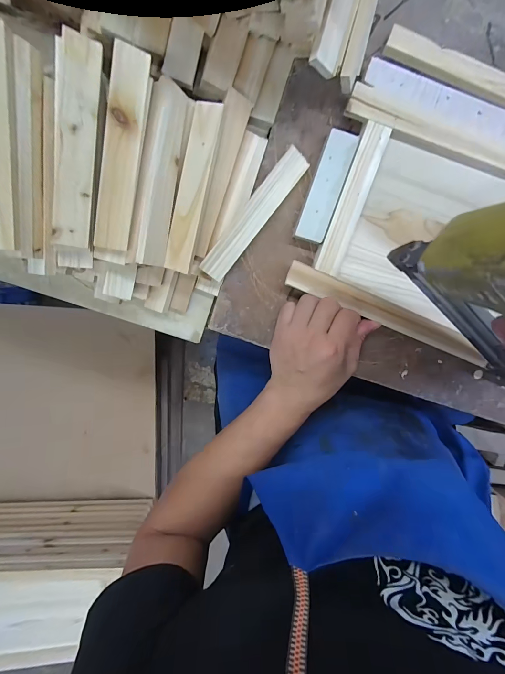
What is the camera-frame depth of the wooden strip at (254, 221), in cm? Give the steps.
Edges: (301, 153), (207, 276)
Physical size across the line of sight ≈ 16.5 cm
Apparent size = √((301 - 207)² + (276 - 153)²) = 155 px
Focal length ≈ 300 px
Distance = focal length · physical size / apparent size = 300 · 16.5 / 155 = 31.9 cm
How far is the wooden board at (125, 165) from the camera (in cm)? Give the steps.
Edges: (135, 47), (109, 262)
Physical size across the line of sight ≈ 18.5 cm
Apparent size = √((135 - 109)² + (262 - 47)²) = 217 px
Distance = focal length · physical size / apparent size = 300 · 18.5 / 217 = 25.6 cm
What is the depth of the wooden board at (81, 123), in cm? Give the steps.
Edges: (79, 33), (72, 247)
Physical size across the line of sight ≈ 17.2 cm
Apparent size = √((79 - 72)² + (247 - 33)²) = 214 px
Distance = focal length · physical size / apparent size = 300 · 17.2 / 214 = 24.1 cm
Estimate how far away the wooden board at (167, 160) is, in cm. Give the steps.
Edges: (174, 81), (147, 266)
Physical size across the line of sight ≈ 17.2 cm
Apparent size = √((174 - 147)² + (266 - 81)²) = 187 px
Distance = focal length · physical size / apparent size = 300 · 17.2 / 187 = 27.6 cm
